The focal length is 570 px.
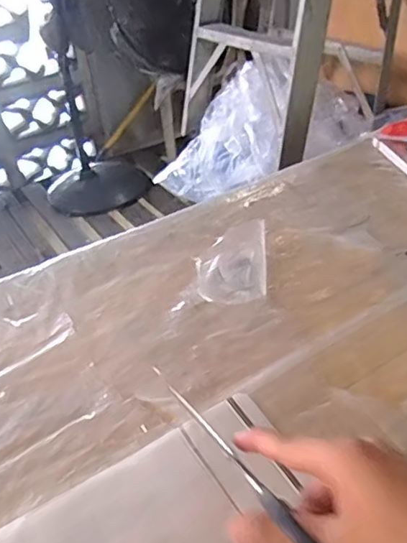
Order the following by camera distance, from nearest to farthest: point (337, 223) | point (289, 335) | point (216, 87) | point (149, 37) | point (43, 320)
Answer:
point (289, 335), point (43, 320), point (337, 223), point (216, 87), point (149, 37)

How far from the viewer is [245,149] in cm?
146.4

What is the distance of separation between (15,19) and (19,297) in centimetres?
206.2

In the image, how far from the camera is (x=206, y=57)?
162.9 cm

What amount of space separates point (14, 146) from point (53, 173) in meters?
0.193

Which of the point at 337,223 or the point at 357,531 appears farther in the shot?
the point at 337,223

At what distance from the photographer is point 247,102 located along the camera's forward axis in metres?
1.442

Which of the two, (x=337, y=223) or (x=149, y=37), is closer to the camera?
(x=337, y=223)

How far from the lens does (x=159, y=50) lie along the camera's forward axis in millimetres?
2188

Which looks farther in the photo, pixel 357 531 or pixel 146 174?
pixel 146 174

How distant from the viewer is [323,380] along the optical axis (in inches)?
17.83

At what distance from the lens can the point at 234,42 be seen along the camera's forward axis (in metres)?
1.449

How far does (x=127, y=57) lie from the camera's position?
2215 mm

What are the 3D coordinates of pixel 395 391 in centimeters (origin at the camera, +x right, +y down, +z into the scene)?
(15.2, 9.5, 43.6)

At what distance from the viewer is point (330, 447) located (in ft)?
0.948

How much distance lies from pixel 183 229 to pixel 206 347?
0.608ft

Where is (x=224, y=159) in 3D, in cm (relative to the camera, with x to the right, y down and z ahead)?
(5.7, -29.4, 151.0)

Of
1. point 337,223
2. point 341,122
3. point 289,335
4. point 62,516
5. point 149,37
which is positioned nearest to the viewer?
point 62,516

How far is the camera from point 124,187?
2.370m

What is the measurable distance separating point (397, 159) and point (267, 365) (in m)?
0.395

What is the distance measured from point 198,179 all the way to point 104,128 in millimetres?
1068

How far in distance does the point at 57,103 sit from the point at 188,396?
2.298 meters

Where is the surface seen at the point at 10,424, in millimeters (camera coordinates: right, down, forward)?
(-151, 120, 445)
